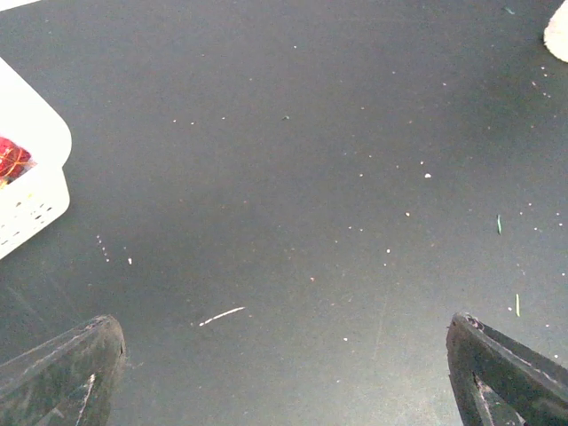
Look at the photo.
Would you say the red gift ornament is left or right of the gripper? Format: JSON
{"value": "left"}
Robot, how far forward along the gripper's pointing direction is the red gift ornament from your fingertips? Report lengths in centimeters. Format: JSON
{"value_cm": 23.7}
